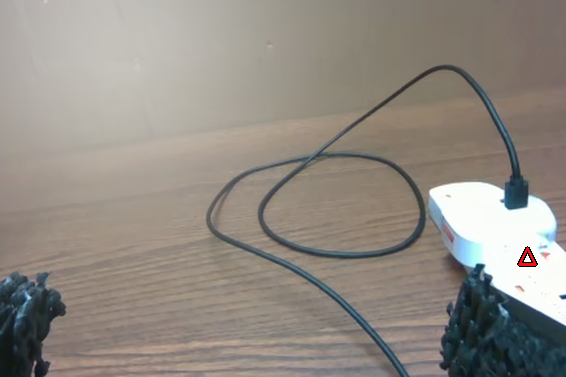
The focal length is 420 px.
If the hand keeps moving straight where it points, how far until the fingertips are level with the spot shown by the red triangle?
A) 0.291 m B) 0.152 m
B
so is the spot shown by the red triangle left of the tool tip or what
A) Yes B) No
B
